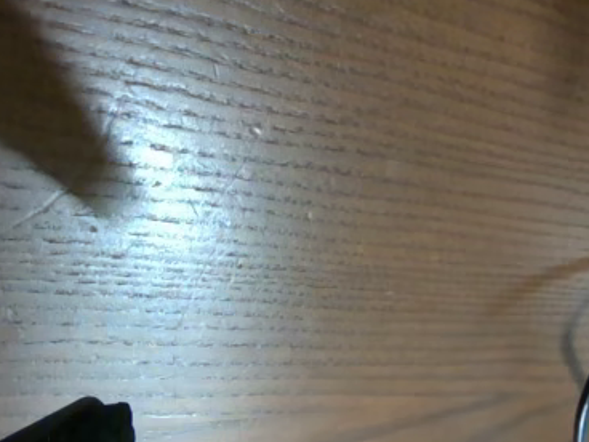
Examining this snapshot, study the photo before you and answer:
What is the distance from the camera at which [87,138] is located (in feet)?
0.336

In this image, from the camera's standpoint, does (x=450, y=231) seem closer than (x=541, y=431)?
Yes

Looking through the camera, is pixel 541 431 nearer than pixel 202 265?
No

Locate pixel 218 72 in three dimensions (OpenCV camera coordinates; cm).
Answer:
(-1.3, -2.7, 9.9)

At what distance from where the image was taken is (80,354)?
0.140m

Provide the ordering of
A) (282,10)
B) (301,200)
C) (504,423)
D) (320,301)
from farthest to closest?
1. (504,423)
2. (320,301)
3. (301,200)
4. (282,10)

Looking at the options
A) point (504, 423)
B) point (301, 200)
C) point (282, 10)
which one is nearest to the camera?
point (282, 10)

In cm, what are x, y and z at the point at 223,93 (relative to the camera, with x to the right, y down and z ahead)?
(-1.3, -2.4, 10.2)

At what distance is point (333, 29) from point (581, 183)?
3.42 inches

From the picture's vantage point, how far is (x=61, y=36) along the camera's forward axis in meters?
0.090

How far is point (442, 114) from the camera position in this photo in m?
0.114

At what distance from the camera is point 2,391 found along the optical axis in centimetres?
14.2

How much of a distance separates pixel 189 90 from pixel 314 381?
0.109 metres

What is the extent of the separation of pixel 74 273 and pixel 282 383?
0.249 ft

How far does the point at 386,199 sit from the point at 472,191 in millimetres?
24

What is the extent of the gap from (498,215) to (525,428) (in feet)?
0.521

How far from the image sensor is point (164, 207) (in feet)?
0.380

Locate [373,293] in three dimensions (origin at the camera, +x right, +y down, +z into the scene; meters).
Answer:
(0.023, 0.021, 0.149)

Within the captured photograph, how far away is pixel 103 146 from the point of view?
0.104m

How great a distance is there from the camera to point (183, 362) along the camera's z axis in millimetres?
151

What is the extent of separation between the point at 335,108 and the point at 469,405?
15.9cm

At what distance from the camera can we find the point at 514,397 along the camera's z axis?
0.217m

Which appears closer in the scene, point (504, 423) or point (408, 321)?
point (408, 321)
